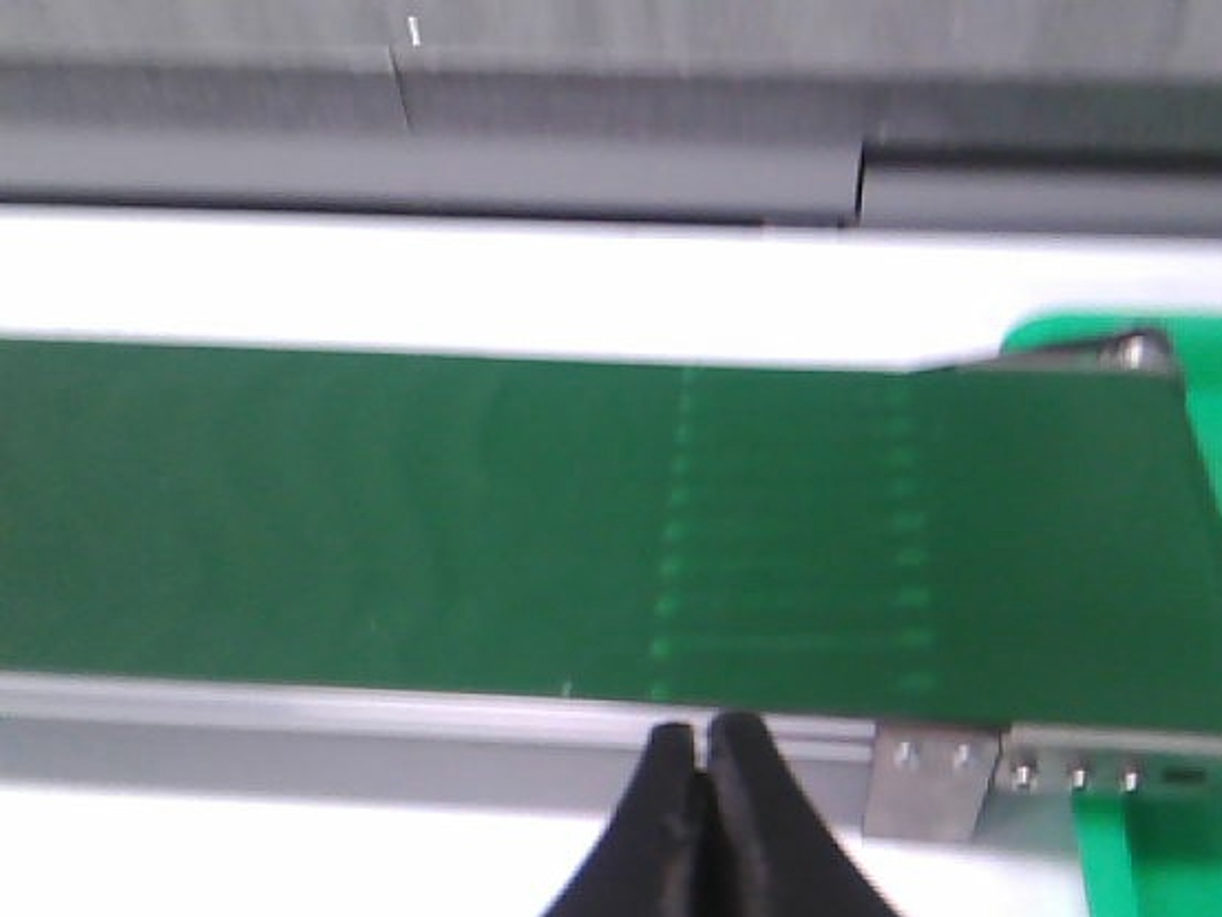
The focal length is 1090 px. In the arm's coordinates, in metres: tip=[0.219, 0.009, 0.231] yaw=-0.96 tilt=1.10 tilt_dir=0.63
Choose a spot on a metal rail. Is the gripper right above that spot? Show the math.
Metal rail: pixel (334, 712)
Spot straight below the gripper: below the image
Gap right in the image: about -0.117 m
Gap up in the image: about 0.114 m
Image right, in the arm's axes = (cos(yaw), sin(yaw)) = (cos(-0.96), sin(-0.96)) = (0.574, -0.819)
Image up, in the arm's axes = (-sin(yaw), cos(yaw)) = (0.819, 0.574)
Move = gap right * image right + gap up * image up = -0.117 * (0.574, -0.819) + 0.114 * (0.819, 0.574) = (0.026, 0.161) m
New position = tip + move = (0.219, 0.009) + (0.026, 0.161) = (0.245, 0.170) m
Length of the move = sqrt(0.026^2 + 0.161^2) = 0.163 m
Lined up (within 0.02 m)? 0.163 >= 0.02, so no
